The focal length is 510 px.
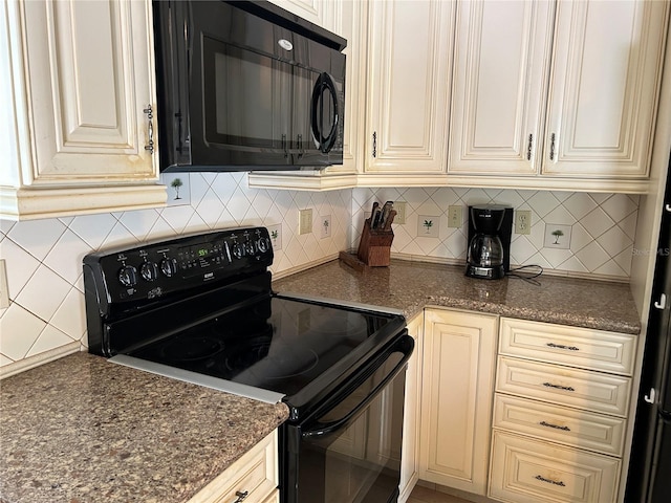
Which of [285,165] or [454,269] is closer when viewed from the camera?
[285,165]

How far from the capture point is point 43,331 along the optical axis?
122 centimetres

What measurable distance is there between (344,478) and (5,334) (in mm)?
868

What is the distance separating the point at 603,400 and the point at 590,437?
0.14m

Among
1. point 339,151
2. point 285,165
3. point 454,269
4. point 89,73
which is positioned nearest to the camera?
point 89,73

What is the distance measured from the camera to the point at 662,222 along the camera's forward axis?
1476mm

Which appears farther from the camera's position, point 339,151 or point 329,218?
point 329,218

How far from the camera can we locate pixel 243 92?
3.98ft

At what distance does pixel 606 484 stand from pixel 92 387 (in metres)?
1.69

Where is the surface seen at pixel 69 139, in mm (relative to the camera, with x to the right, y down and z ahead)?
(-465, -195, 898)

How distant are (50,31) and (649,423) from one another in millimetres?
1791

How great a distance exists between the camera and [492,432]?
1.93 meters

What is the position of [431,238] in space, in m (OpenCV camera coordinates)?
(0.46, -0.06, 2.48)

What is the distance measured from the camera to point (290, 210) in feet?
6.93

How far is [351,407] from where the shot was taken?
1.24 meters

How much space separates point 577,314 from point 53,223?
1604 mm

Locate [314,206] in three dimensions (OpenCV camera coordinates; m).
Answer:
(-0.09, -0.20, 2.26)

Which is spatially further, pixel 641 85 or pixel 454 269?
pixel 454 269

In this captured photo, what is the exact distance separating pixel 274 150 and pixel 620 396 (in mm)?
1394

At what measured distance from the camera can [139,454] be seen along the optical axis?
34.4 inches

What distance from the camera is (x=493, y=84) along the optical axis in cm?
197

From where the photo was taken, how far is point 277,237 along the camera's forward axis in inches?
80.2

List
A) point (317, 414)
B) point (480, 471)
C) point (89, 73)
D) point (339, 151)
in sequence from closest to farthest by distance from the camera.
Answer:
point (89, 73), point (317, 414), point (339, 151), point (480, 471)
